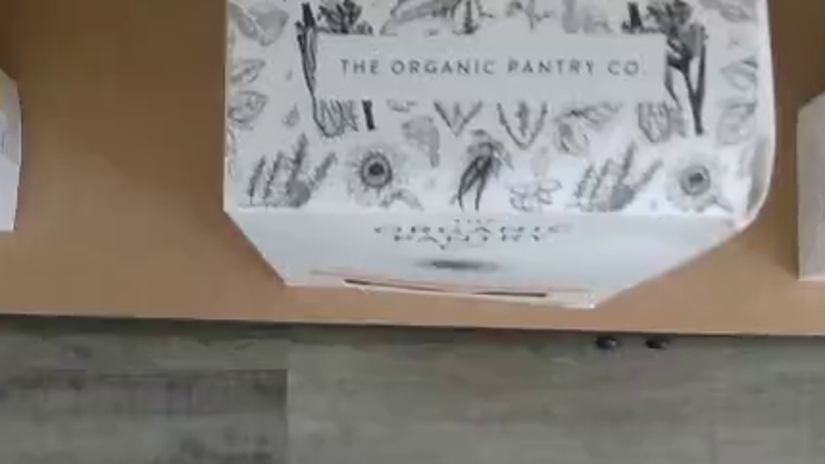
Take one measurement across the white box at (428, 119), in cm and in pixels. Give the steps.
Physical size: about 12.2 cm
Edges: (227, 109), (774, 138)
Size in the image = sqrt((774 - 227)^2 + (138 - 109)^2) = 548 px
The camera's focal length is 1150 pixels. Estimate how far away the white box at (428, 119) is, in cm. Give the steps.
Depth = focal length * physical size / size in the image = 1150 * 12.2 / 548 = 25.6 cm
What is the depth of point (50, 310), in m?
0.451
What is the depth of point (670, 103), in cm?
25.4
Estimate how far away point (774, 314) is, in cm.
43.7
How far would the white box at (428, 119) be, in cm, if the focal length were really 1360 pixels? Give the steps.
Depth = focal length * physical size / size in the image = 1360 * 12.2 / 548 = 30.3 cm
